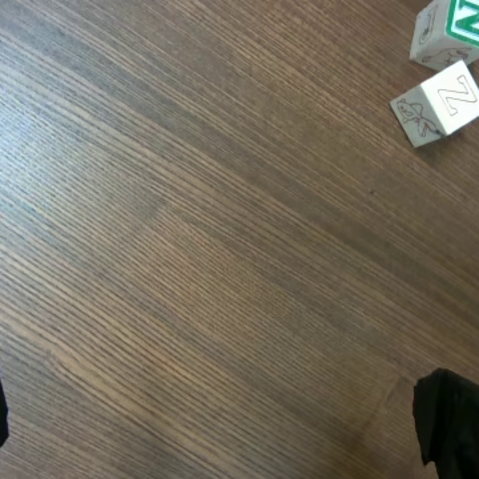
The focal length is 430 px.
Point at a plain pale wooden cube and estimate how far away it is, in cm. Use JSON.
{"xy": [443, 104], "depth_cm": 22.4}
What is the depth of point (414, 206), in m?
0.253
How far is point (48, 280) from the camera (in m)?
0.214
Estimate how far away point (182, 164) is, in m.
0.229
